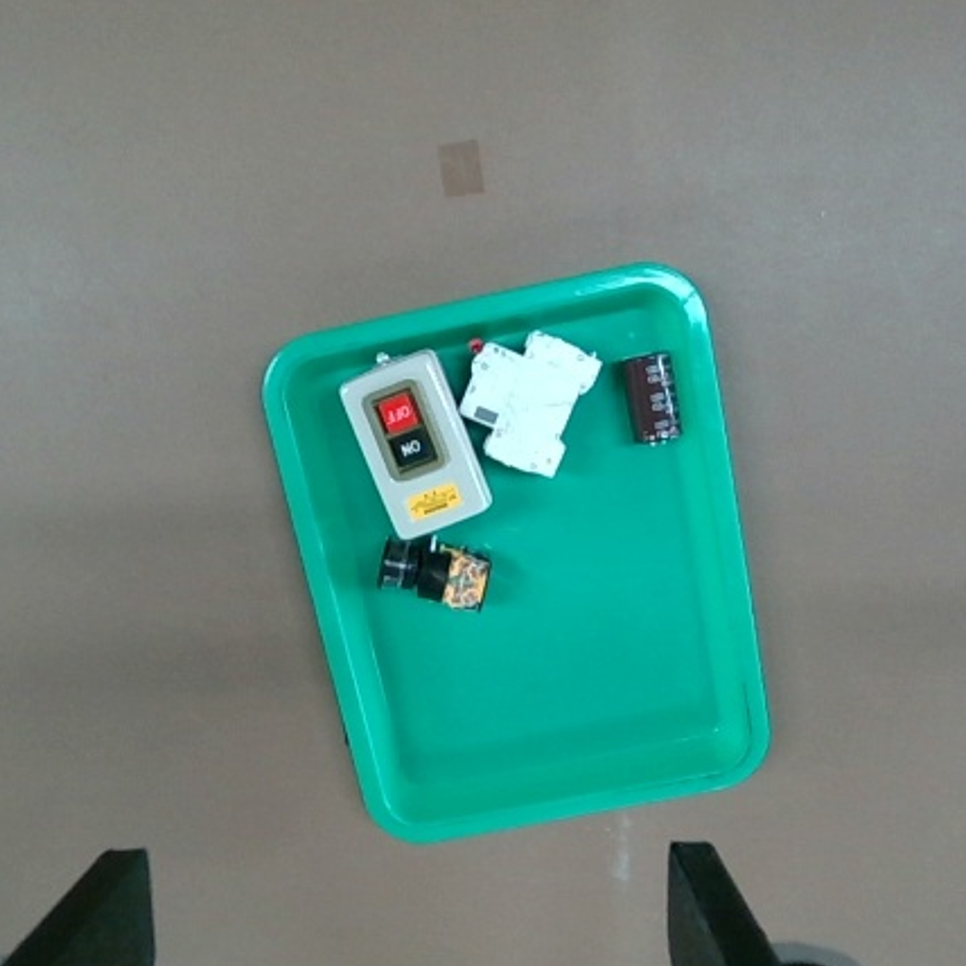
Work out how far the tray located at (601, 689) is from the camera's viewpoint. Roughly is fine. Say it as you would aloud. Fifty-eight centimetres
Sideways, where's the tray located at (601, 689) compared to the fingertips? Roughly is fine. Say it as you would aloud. Ten centimetres to the right
